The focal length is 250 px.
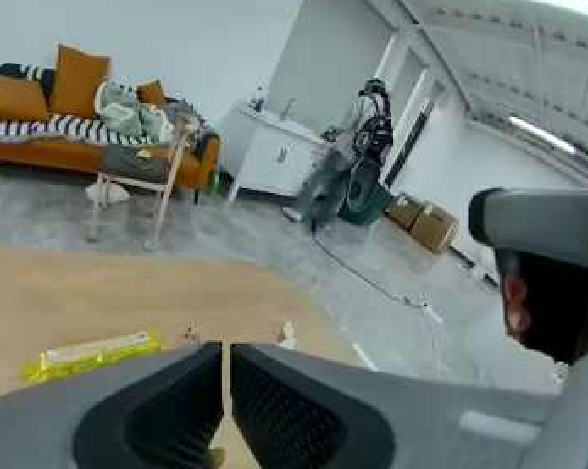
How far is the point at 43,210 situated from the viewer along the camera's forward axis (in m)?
0.939

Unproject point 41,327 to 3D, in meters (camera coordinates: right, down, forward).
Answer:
(-0.391, 0.165, 0.274)

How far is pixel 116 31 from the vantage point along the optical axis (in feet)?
3.952

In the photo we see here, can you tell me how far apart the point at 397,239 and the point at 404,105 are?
6.881 feet

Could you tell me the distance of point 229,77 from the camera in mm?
1954

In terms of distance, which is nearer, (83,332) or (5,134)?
(83,332)

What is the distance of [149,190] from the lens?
1.678 m

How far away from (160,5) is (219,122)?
1.114 m

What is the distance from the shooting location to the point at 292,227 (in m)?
2.352

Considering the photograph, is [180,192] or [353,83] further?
[353,83]

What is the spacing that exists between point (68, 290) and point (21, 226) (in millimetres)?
984

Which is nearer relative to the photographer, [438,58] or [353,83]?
[353,83]

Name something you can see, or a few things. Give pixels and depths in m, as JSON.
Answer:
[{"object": "yellow wrapper", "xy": [94, 354], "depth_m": 0.282}, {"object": "orange sofa", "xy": [77, 153], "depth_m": 1.060}]

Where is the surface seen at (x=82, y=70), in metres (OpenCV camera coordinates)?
(-1.363, -1.122, 1.127)

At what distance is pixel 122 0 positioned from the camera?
110.3 centimetres

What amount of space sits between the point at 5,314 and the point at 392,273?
2.759 meters

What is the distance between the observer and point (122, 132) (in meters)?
1.293

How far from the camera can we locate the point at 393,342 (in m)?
1.598
